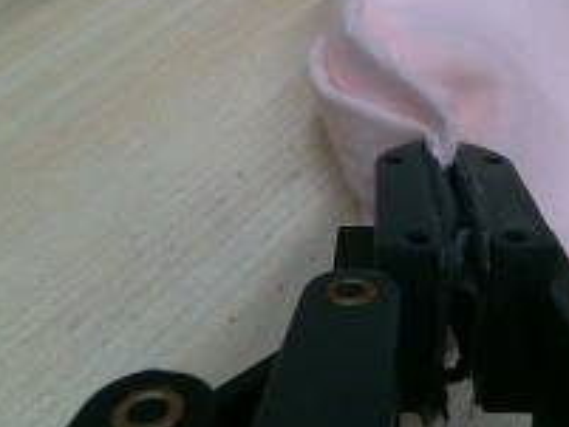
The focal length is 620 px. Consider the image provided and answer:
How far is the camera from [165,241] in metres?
0.117

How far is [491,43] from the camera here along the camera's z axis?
117 mm

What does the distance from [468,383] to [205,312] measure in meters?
0.046

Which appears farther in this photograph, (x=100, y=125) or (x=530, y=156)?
(x=100, y=125)

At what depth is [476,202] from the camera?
7.9 cm

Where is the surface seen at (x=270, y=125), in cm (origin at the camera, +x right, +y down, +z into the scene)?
(-0.3, -1.8, 12.8)

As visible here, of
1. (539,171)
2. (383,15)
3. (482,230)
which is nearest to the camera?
(482,230)

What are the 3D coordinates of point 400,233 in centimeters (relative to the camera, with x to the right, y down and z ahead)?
(1.4, 0.2, 7.5)

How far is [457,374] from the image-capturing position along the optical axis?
8.0 centimetres

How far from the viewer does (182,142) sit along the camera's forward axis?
0.127 m

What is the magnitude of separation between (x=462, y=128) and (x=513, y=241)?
38 mm

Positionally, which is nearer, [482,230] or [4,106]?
[482,230]

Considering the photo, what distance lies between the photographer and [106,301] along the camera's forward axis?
11.3cm

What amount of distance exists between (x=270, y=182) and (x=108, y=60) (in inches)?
1.82

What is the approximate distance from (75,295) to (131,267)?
0.033 feet

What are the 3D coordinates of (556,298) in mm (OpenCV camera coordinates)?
(30, 9, 65)

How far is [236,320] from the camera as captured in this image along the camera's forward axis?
0.360 ft

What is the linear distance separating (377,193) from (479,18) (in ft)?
0.205

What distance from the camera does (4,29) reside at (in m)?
0.142

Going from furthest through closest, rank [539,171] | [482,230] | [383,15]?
[383,15]
[539,171]
[482,230]

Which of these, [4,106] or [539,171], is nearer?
[539,171]

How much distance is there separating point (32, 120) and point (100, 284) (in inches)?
1.55

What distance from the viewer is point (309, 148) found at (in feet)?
0.408
